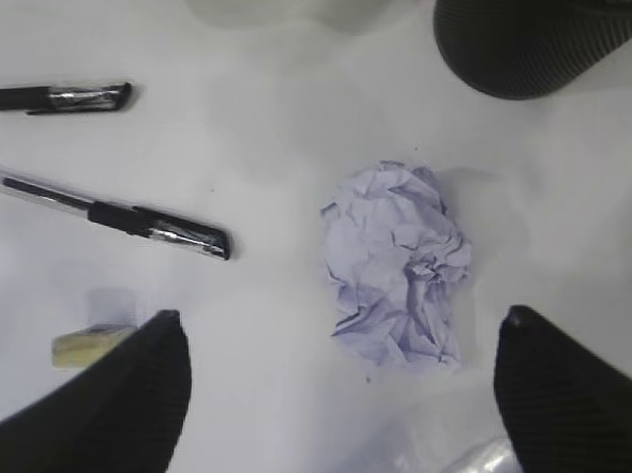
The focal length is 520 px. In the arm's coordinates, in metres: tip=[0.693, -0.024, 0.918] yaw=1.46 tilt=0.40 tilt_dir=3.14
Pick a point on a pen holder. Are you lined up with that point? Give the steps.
Pen holder: at (536, 35)
Where the gripper would land: (345, 269)
Offset right in the picture ≈ 0.066 m
Offset up in the picture ≈ 0.085 m
Picture right, in the arm's axes = (cos(yaw), sin(yaw)) = (cos(1.46), sin(1.46)) = (0.111, 0.994)
Picture up, in the arm's axes = (-sin(yaw), cos(yaw)) = (-0.994, 0.111)
Move = offset right * picture right + offset up * picture up = 0.066 * (0.111, 0.994) + 0.085 * (-0.994, 0.111) = (-0.077, 0.075) m
Target = tip + move = (0.693, -0.024) + (-0.077, 0.075) = (0.616, 0.051) m
Distance to move = sqrt((-0.077)^2 + 0.075^2) = 0.107 m
Lined up (within 0.02 m)? 0.107 >= 0.02, so no
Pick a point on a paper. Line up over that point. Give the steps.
Paper: at (400, 265)
Where the gripper would land: (345, 269)
Offset right in the picture ≈ 0.022 m
Offset up in the picture ≈ 0.002 m
Picture right, in the arm's axes = (cos(yaw), sin(yaw)) = (cos(1.46), sin(1.46)) = (0.111, 0.994)
Picture up, in the arm's axes = (-sin(yaw), cos(yaw)) = (-0.994, 0.111)
Move = offset right * picture right + offset up * picture up = 0.022 * (0.111, 0.994) + 0.002 * (-0.994, 0.111) = (0.000, 0.022) m
Target = tip + move = (0.693, -0.024) + (0.000, 0.022) = (0.693, -0.002) m
Distance to move = sqrt(0.000^2 + 0.022^2) = 0.022 m
Lined up before the move (within 0.02 m)? 0.022 >= 0.02, so no
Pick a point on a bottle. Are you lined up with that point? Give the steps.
Bottle: at (482, 469)
Where the gripper would land: (345, 269)
Offset right in the picture ≈ 0.061 m
Offset up in the picture ≈ -0.096 m
Picture right, in the arm's axes = (cos(yaw), sin(yaw)) = (cos(1.46), sin(1.46)) = (0.111, 0.994)
Picture up, in the arm's axes = (-sin(yaw), cos(yaw)) = (-0.994, 0.111)
Move = offset right * picture right + offset up * picture up = 0.061 * (0.111, 0.994) + (-0.096) * (-0.994, 0.111) = (0.102, 0.050) m
Target = tip + move = (0.693, -0.024) + (0.102, 0.050) = (0.795, 0.026) m
Distance to move = sqrt(0.102^2 + 0.050^2) = 0.114 m
Lined up (within 0.02 m)? 0.114 >= 0.02, so no
